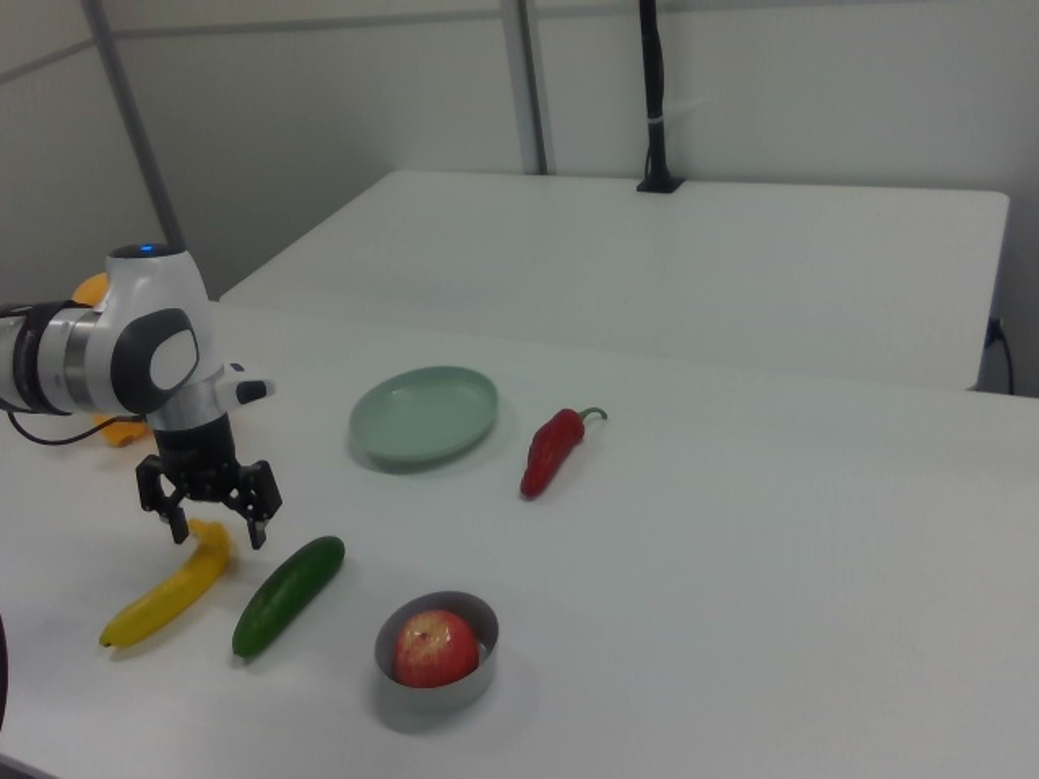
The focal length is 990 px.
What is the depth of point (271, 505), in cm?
106.2
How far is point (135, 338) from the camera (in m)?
0.86
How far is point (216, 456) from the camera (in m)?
1.02
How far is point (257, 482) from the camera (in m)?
1.03
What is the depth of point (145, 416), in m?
0.99
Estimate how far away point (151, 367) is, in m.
0.86
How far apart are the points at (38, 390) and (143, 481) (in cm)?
21.8
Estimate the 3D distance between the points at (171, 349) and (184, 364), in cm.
2.4
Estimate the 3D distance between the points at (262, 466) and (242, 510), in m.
0.05
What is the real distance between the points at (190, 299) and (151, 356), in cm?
9.5
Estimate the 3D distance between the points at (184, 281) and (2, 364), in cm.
17.2
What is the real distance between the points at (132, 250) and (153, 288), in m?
0.05
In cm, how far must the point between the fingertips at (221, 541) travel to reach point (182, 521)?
4.9
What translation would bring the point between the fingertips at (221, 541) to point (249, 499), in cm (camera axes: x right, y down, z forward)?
3.9, -5.0, -2.8
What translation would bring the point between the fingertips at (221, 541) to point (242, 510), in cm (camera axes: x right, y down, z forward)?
3.6, -4.0, -4.5
